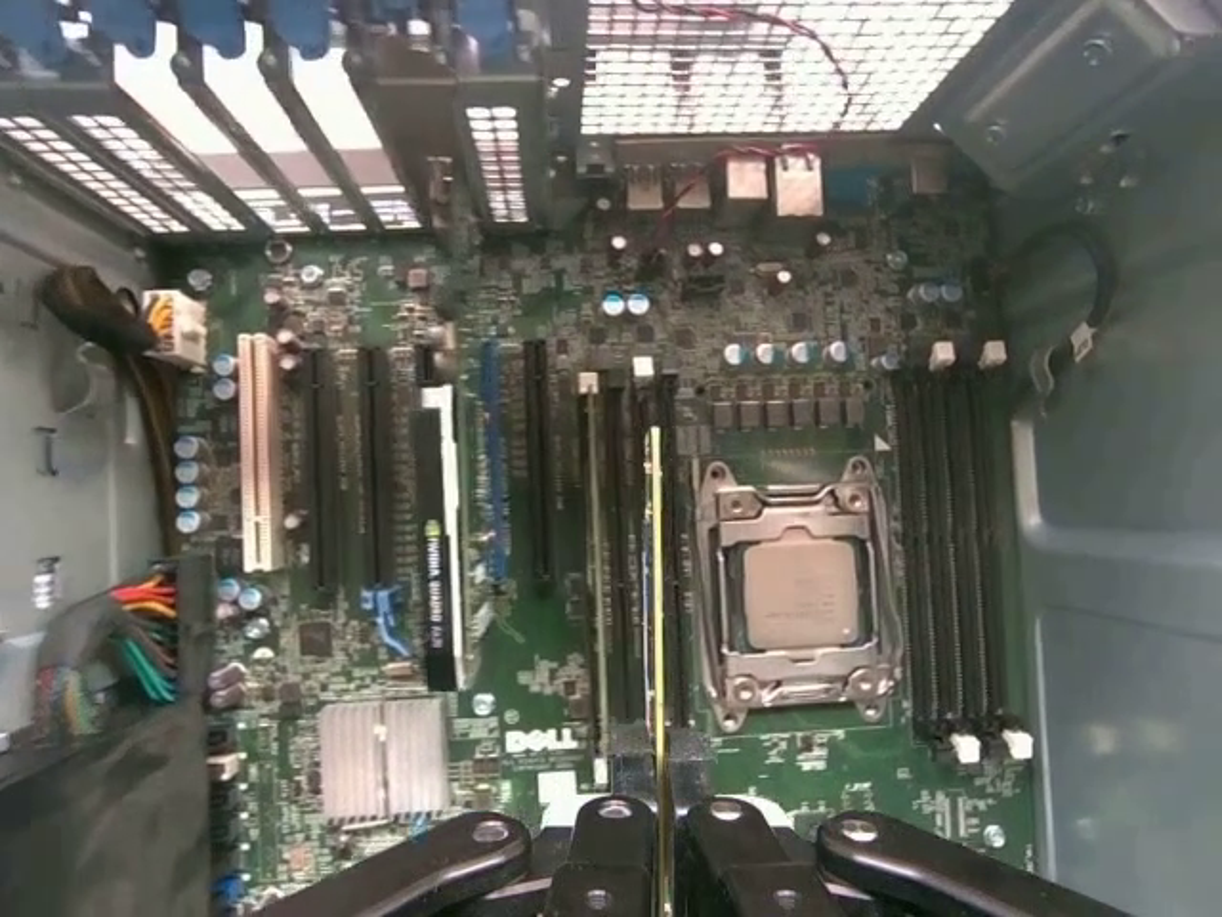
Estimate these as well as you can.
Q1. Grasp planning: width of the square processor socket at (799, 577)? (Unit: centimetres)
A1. Just about 4.4 centimetres.

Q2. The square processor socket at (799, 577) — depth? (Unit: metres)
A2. Roughly 0.286 metres.

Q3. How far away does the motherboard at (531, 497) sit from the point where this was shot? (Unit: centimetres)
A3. Estimated at 28.3 centimetres.

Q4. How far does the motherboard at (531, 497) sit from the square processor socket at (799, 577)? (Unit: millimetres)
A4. approx 105 millimetres

